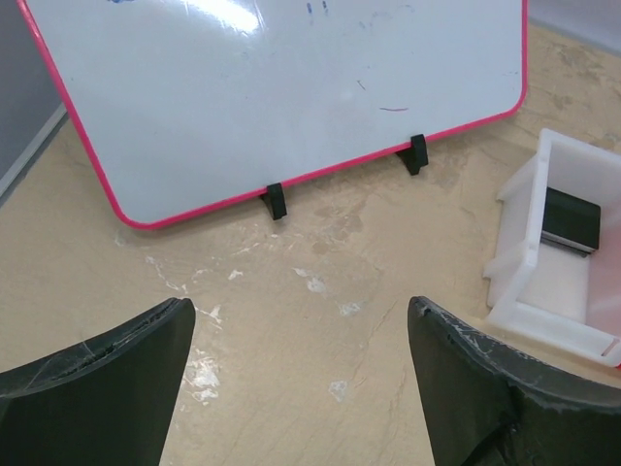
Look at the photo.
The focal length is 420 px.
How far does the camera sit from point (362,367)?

35.6 cm

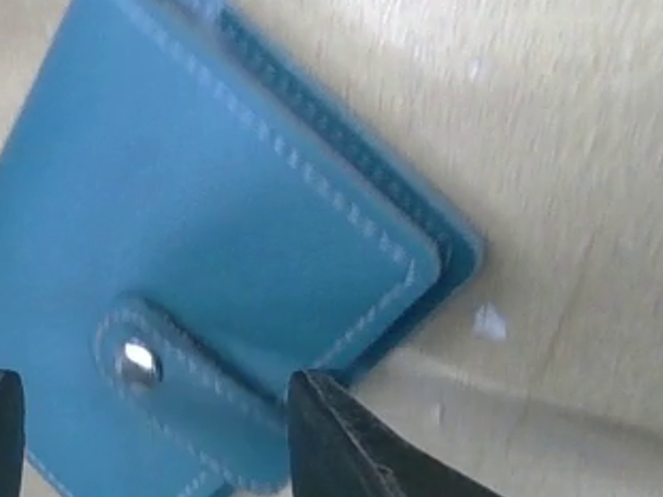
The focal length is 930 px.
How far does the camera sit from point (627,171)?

13.7 cm

